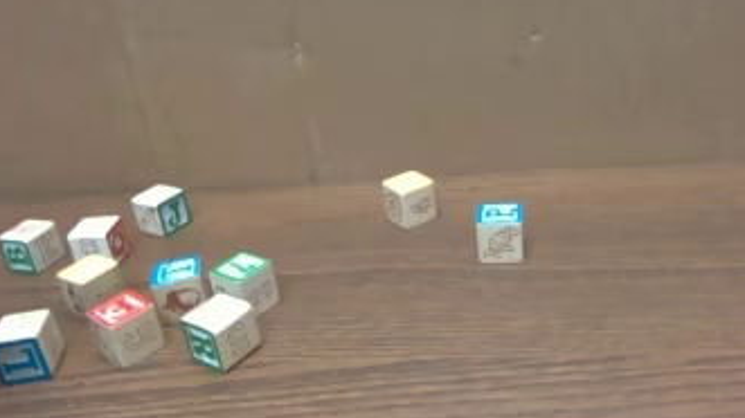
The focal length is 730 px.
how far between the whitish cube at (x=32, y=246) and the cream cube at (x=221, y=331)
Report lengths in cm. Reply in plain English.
distance from the whitish cube at (x=32, y=246) to the cream cube at (x=221, y=331) is roughly 22.7cm
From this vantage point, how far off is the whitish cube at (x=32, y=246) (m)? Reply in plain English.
In this image, the depth of the whitish cube at (x=32, y=246) is roughly 0.544m.
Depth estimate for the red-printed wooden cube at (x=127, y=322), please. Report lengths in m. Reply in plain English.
The camera is separated from the red-printed wooden cube at (x=127, y=322) by 0.426m.
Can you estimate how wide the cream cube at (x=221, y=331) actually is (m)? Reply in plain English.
The cream cube at (x=221, y=331) is approximately 0.044m in width.
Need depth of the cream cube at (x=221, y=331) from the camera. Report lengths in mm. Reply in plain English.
From the viewpoint of this photo, the cream cube at (x=221, y=331) is 407mm away.
